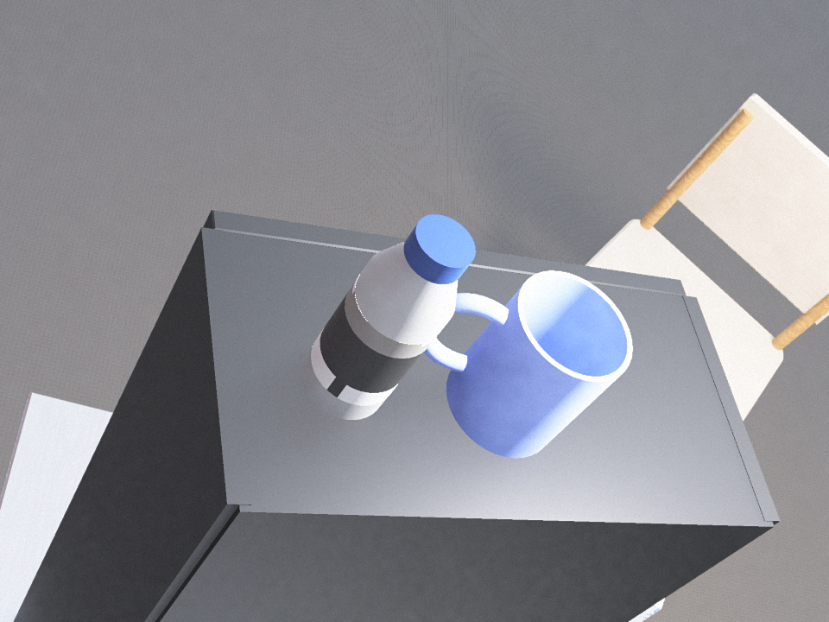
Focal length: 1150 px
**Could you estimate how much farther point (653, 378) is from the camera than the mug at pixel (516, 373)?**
Approximately 132 mm

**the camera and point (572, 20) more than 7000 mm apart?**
Nope

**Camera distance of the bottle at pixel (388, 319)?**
Approximately 526 mm

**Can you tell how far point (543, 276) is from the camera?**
Approximately 593 mm

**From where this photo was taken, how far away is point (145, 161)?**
Approximately 2602 mm

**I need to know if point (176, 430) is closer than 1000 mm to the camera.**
Yep

